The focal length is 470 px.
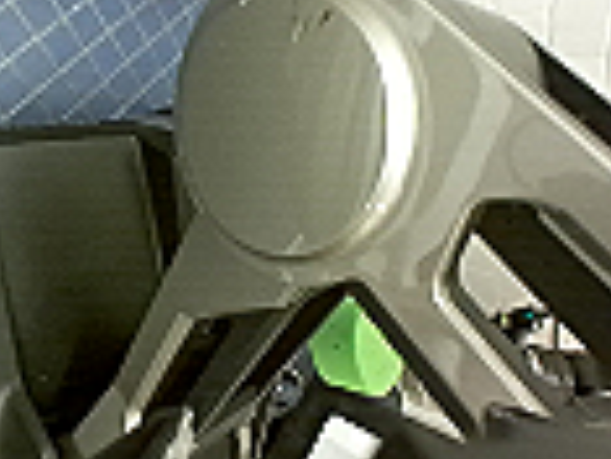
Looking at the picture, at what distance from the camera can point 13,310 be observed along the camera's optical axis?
0.39m

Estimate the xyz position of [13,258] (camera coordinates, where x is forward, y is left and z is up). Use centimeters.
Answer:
(38.9, 26.2, -2.6)

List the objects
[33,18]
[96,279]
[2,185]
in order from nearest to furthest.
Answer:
[2,185] < [96,279] < [33,18]

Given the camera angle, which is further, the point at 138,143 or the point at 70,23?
the point at 70,23

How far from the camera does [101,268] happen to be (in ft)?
1.51

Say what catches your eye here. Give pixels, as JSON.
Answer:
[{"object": "sponge", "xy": [352, 352]}]

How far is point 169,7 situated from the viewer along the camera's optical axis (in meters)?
0.76

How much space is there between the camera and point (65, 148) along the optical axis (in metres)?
0.43

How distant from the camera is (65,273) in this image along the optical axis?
1.409ft

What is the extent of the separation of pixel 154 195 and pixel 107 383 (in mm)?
209

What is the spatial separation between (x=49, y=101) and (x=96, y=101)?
0.247ft

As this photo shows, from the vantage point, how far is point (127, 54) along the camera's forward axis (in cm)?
71.1

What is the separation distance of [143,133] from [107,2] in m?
0.30

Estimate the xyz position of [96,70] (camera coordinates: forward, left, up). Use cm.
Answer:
(67.2, 31.4, 24.0)

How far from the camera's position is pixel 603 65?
73.1 cm

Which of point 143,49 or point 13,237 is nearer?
point 13,237

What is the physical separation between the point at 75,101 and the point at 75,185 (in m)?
0.28

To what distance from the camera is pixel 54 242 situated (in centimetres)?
42.2
